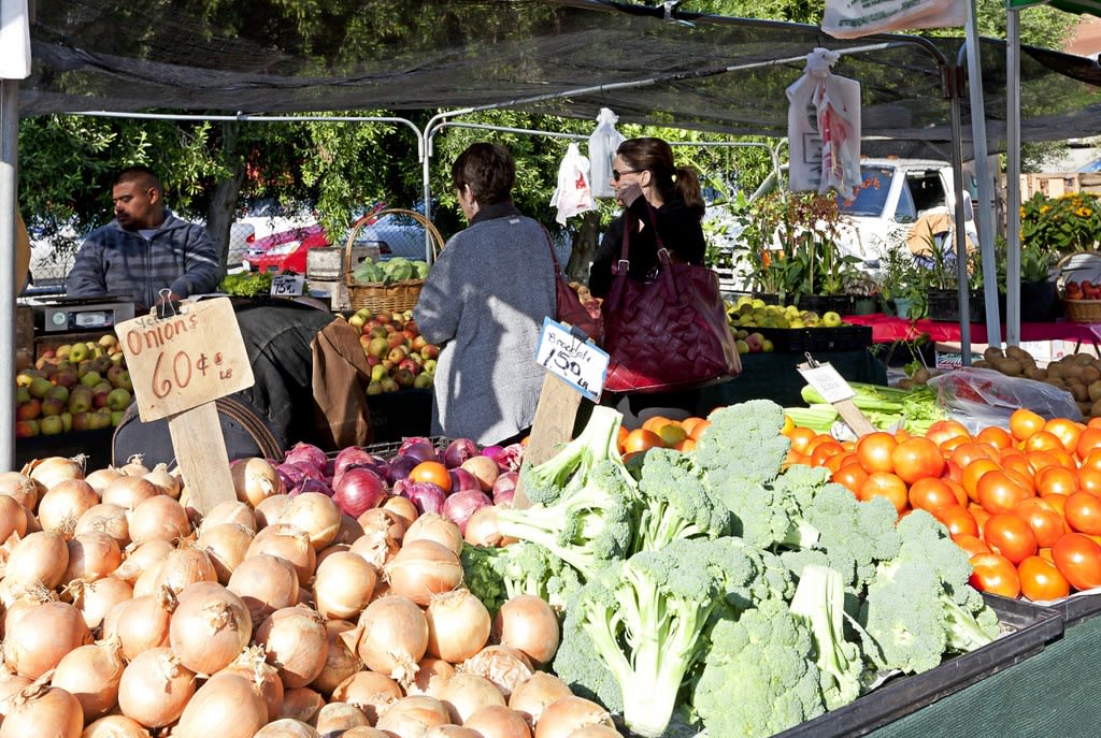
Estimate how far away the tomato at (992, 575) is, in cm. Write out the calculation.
Endpoints: (969, 577), (1019, 577)
Real span ≈ 11.0 cm
Span in the image = 1019 − 969 = 50 px
Focal length ≈ 1010 px
Depth = focal length × real span / span in the image = 1010 × 11.0 / 50 = 222.2 cm
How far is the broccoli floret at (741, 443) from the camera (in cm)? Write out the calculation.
Endpoints: (696, 445), (790, 445)
Real span ≈ 18.7 cm
Span in the image = 790 − 696 = 94 px
Depth = focal length × real span / span in the image = 1010 × 18.7 / 94 = 200.9 cm
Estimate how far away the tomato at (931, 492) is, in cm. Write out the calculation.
Endpoints: (908, 499), (958, 499)
Real span ≈ 12.2 cm
Span in the image = 958 − 908 = 50 px
Depth = focal length × real span / span in the image = 1010 × 12.2 / 50 = 246.4 cm
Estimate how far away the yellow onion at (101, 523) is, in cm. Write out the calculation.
Endpoints: (74, 529), (128, 529)
Real span ≈ 10.0 cm
Span in the image = 128 − 74 = 54 px
Depth = focal length × real span / span in the image = 1010 × 10.0 / 54 = 187.0 cm
